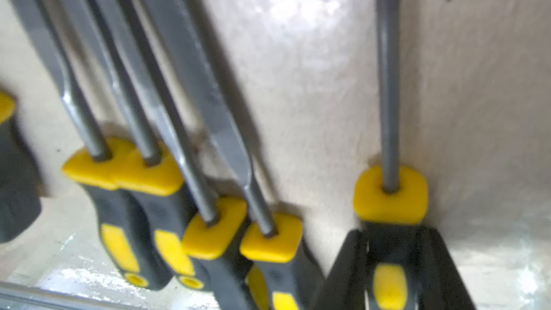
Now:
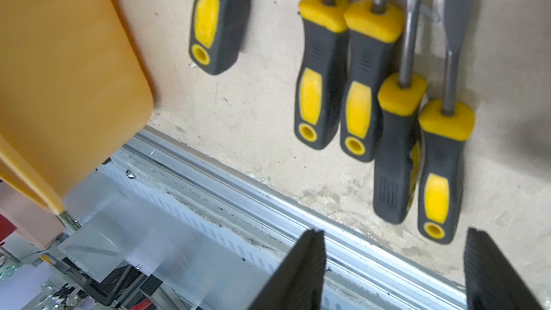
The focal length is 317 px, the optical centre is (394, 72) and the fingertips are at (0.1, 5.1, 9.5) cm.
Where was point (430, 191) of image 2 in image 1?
[280, 306]
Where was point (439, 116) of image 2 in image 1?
[261, 241]
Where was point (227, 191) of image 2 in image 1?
out of view
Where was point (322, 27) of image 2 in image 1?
[97, 187]
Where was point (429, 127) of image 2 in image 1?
[252, 255]
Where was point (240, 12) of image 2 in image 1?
[10, 174]
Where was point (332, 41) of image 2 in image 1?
[119, 195]
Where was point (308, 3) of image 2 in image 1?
[73, 166]
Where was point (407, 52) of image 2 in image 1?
[201, 193]
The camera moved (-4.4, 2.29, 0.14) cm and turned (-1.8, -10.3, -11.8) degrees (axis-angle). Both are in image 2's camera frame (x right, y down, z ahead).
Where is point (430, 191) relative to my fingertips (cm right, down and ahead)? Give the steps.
Same point in image 1: (280, 306)
Lens distortion: small
Without the rotation = (280, 306) rotated by (1.8, 10.3, 11.8) degrees = (302, 258)
Disparity in x = 302 − 430 = -128 px
Pixels from centre = 302 − 394 = -92 px
Depth = (focal length × move right − pixels from centre × move ahead) / disparity = (317 × (-4.4) − (-92) × 0.14) / (-128) = (-1394.8 − (-12.88)) / (-128) = -1381.92 / (-128) = 10.8 cm
Right of the camera ≈ 1.2 cm
Down from the camera ≈ 3.8 cm
From the fingertips = (right, down, depth) − fingertips = (1.2, 3.8, 10.8) − (0.1, 5.1, 9.5) = (1.1, -1.3, 1.3) cm
Would the fingertips close on that exact spot? no
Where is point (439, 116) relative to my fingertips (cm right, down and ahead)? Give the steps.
Same point in image 1: (261, 241)
Lens distortion: small
Without the rotation = (261, 241) rotated by (1.8, 10.3, 11.8) degrees = (297, 196)
Disparity in x = 297 − 439 = -142 px
Pixels from centre = 297 − 394 = -97 px
Depth = (focal length × move right − pixels from centre × move ahead) / disparity = (317 × (-4.4) − (-97) × 0.14) / (-142) = (-1394.8 − (-13.58)) / (-142) = -1381.22 / (-142) = 9.7 cm
Right of the camera = (x − centre x) × depth / focal length = (439 − 394) × 9.7 / 317 = 1.4 cm
Down from the camera = (y − centre y) × depth / focal length = (116 − 72) × 9.7 / 317 = 1.3 cm
From the fingertips = (right, down, depth) − fingertips = (1.4, 1.3, 9.7) − (0.1, 5.1, 9.5) = (1.3, -3.8, 0.2) cm
Would the fingertips close on that exact spot? no
